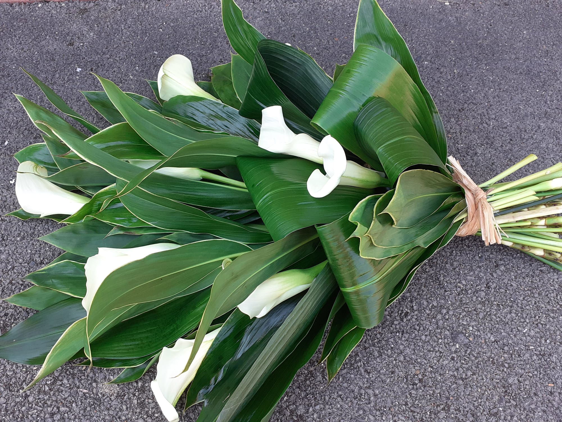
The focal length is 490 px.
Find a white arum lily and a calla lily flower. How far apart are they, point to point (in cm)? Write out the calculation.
White arum lily: pixel (187, 172), depth ≈ 58.3 cm
Calla lily flower: pixel (113, 263), depth ≈ 48.6 cm
Gap in the image plane ≈ 11.3 cm
Depth gap = 58.3 − 48.6 = 9.7 cm
Straight-line distance = √(gap in the image plane² + depth gap²) = √(11.3² + 9.7²) = 14.9 cm
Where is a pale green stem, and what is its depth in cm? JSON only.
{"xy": [510, 170], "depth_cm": 64.0}
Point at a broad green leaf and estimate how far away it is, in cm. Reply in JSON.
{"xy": [160, 276], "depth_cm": 47.5}
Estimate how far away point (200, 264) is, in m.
0.51
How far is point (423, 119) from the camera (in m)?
0.59
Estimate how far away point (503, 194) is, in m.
0.63
